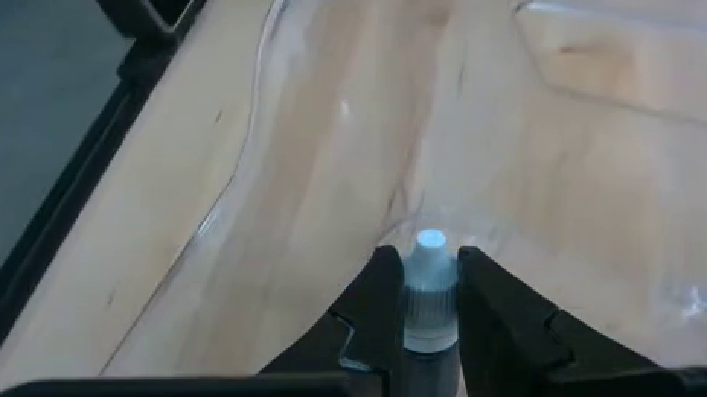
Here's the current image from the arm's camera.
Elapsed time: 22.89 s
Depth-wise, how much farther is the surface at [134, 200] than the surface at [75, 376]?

3.7 cm

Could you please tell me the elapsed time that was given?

22.89 s

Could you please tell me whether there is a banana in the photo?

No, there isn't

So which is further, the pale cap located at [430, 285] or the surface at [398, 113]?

the surface at [398, 113]

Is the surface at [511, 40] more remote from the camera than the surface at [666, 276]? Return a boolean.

true

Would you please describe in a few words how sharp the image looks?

Slightly soft and blurry

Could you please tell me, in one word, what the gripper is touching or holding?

Cap

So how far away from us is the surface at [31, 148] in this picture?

143.1 cm

